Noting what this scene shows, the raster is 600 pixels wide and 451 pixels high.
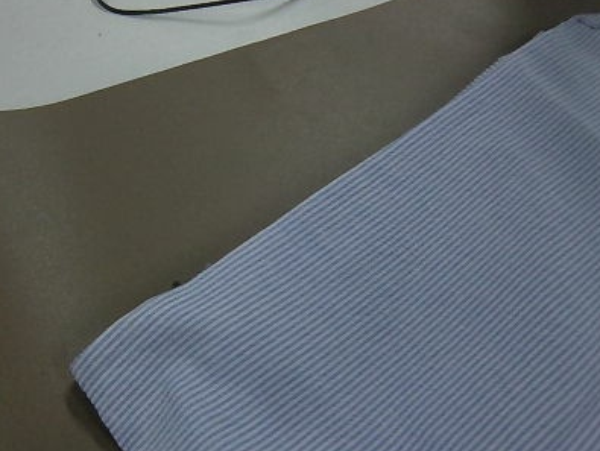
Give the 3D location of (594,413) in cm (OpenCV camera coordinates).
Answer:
(11.0, 7.0, 26.9)

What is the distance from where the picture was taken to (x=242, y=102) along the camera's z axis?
1.129ft

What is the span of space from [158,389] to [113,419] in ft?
0.065

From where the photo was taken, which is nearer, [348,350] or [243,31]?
[348,350]

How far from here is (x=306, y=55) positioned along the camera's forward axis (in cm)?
36.3

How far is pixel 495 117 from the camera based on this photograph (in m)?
0.346

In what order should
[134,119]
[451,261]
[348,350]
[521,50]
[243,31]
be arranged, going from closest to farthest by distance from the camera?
1. [348,350]
2. [451,261]
3. [134,119]
4. [521,50]
5. [243,31]

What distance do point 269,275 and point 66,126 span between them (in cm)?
12.7

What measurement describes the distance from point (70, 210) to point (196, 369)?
96mm

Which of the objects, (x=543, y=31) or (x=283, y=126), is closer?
(x=283, y=126)

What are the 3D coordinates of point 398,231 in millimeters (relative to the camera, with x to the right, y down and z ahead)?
(42, 3, 307)

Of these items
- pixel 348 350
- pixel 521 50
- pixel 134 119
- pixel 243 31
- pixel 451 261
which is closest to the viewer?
pixel 348 350

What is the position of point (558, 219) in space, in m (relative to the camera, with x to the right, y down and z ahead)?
(0.112, -0.003, 0.314)

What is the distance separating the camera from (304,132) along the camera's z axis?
1.105 feet

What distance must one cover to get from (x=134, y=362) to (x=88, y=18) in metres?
0.339

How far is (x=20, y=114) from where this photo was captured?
331 millimetres

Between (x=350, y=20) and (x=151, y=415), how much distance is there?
230 millimetres

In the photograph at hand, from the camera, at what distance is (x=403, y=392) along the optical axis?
0.269 m

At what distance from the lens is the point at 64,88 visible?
1.576 ft

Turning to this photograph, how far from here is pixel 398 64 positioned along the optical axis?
36.3cm

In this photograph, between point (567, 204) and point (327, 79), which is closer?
point (567, 204)

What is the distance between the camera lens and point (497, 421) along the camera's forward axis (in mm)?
265

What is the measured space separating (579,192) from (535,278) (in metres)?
0.052
